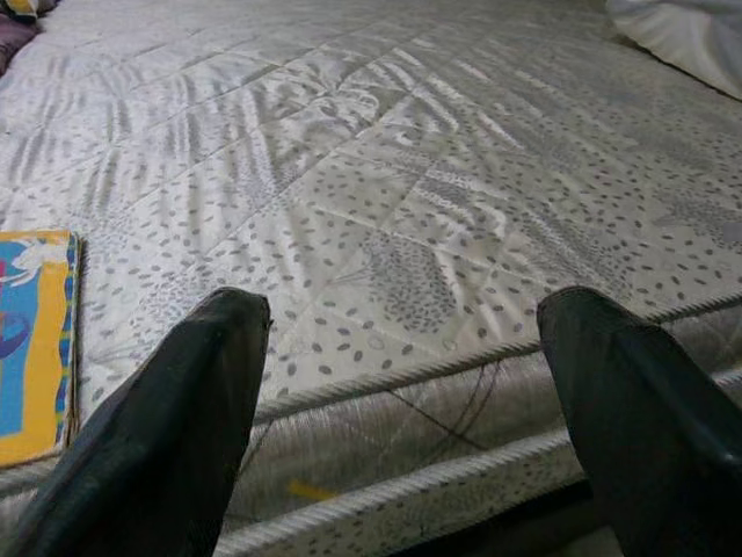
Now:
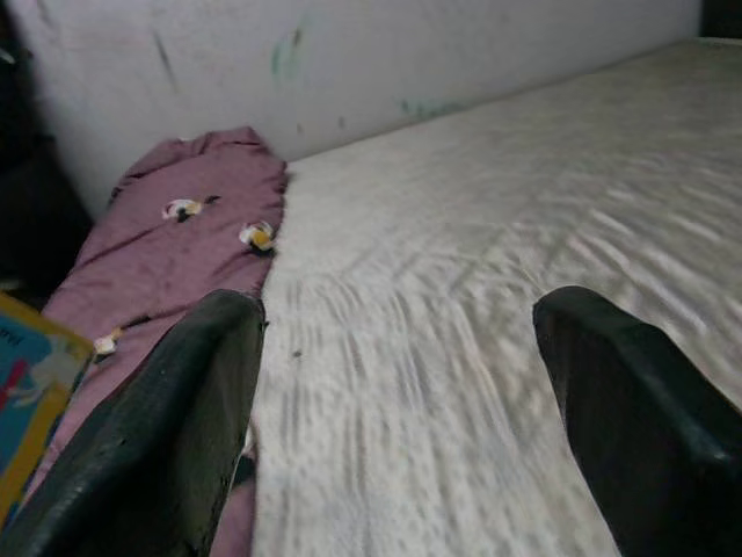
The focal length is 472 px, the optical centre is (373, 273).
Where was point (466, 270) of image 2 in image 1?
[264, 70]
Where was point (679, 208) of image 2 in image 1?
[466, 57]
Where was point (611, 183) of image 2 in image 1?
[418, 33]
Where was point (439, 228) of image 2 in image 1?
[247, 38]
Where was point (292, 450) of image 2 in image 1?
[22, 181]
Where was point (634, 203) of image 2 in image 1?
[432, 48]
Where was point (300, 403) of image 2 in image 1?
[43, 147]
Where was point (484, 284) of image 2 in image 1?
[279, 82]
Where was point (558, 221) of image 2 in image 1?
[363, 49]
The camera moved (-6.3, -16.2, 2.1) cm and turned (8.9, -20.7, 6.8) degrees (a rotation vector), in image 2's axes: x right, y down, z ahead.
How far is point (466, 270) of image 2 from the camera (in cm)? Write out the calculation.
Same point in image 1: (264, 70)
Lens distortion: small
Corrected for the turn = (264, 70) rotated by (-8.9, 20.7, -6.8) degrees = (420, 159)
Shift in y = 159 − 270 = -111 px
Pixels from centre = 159 − 273 = -114 px
Depth = (focal length × move down − pixels from centre × move ahead) / shift = (472 × (-16.2) − (-114) × 2.1) / (-111) = (-7646.4 − (-239.4)) / (-111) = -7407 / (-111) = 66.7 cm
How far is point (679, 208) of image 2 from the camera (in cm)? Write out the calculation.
Same point in image 1: (466, 57)
Lens distortion: small
Corrected for the turn = (466, 57) rotated by (-8.9, 20.7, -6.8) degrees = (627, 98)
Shift in y = 98 − 208 = -110 px
Pixels from centre = 98 − 273 = -175 px
Depth = (focal length × move down − pixels from centre × move ahead) / shift = (472 × (-16.2) − (-175) × 2.1) / (-110) = (-7646.4 − (-367.5)) / (-110) = -7278.9 / (-110) = 66.2 cm
